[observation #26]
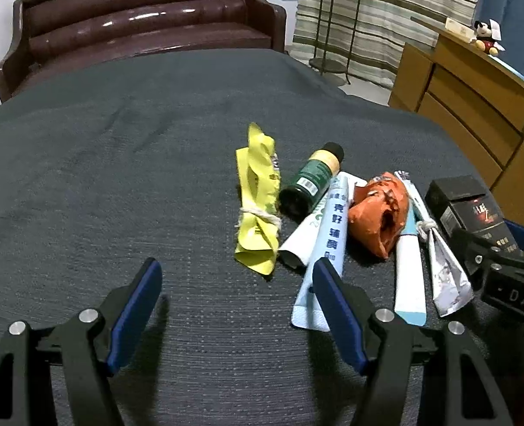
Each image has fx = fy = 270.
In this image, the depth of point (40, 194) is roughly 16.0cm.
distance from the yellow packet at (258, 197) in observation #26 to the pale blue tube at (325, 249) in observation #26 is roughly 4.8cm
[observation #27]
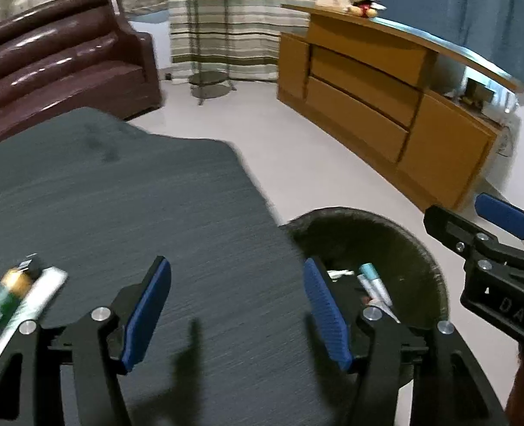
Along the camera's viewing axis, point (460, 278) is 78.5cm out.
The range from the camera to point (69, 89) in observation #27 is 112.3cm.
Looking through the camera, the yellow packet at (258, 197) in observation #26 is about 15.3cm away.
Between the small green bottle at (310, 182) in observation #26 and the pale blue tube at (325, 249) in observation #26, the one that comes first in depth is the pale blue tube.
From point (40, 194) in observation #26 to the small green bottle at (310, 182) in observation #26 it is 20.8cm.
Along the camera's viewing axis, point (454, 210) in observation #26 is 15.4cm out.
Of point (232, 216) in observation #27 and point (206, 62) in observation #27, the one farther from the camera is point (206, 62) in observation #27.
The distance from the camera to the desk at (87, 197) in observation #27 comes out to 20.7cm.
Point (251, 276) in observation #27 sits 16.7cm from the camera.
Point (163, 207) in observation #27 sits 20.4cm from the camera.
